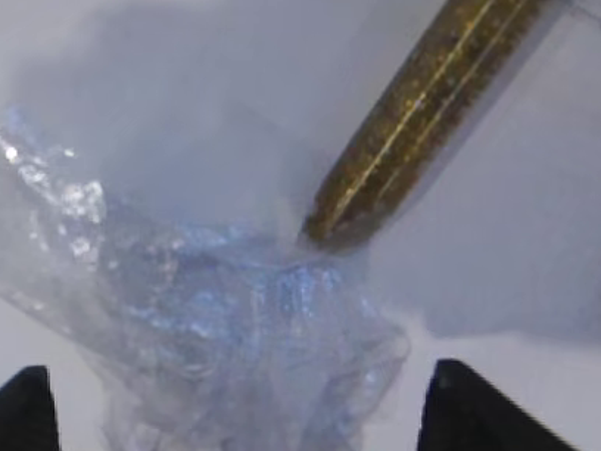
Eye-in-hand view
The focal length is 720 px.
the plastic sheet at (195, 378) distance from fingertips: 0.04 m
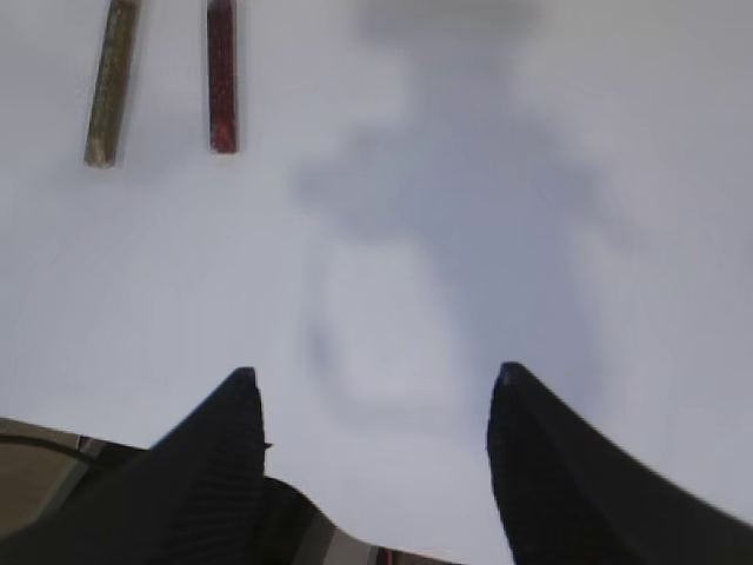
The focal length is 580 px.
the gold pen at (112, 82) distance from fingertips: 0.28 m
